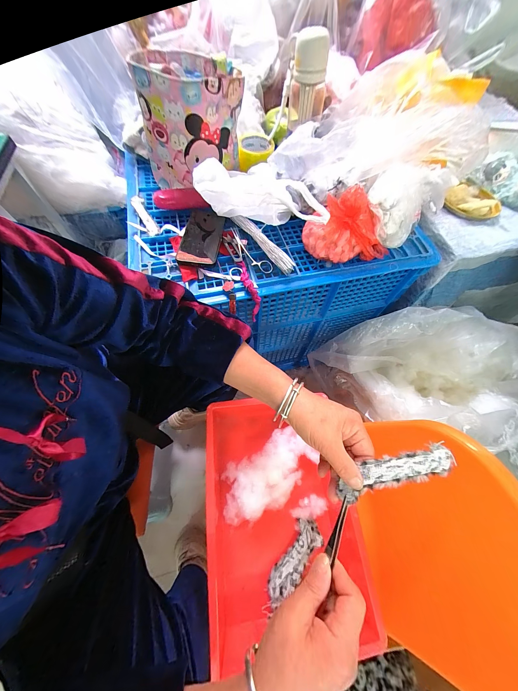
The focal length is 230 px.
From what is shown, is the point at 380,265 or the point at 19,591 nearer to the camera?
the point at 19,591

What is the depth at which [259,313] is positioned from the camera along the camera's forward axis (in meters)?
0.527

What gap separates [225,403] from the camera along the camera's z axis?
44.4cm

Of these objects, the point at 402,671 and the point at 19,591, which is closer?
the point at 19,591

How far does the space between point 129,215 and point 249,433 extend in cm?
55.8

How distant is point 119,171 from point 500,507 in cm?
125.7

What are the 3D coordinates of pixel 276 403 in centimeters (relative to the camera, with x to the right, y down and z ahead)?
(2.2, 7.5, 29.5)

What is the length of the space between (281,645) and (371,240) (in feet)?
1.895

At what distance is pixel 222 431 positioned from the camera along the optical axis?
51.0 cm

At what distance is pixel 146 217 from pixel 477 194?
2.558 ft

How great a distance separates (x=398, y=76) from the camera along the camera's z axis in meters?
0.440

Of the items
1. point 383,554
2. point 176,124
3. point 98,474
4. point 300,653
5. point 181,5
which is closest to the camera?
point 300,653

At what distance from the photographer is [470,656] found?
0.857ft

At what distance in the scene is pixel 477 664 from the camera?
0.255 m

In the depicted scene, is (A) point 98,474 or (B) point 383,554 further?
(B) point 383,554

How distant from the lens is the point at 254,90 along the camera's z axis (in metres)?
0.588

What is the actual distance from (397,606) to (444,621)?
0.065 meters

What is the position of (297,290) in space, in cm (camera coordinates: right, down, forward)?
(8.1, -11.5, 48.3)

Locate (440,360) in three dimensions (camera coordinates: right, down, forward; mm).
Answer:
(495, 41, 623)

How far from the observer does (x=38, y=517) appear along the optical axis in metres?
0.206

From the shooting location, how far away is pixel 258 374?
300 mm

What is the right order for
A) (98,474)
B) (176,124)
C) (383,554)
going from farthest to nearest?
(176,124) > (383,554) > (98,474)

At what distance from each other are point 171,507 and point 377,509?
0.607 metres
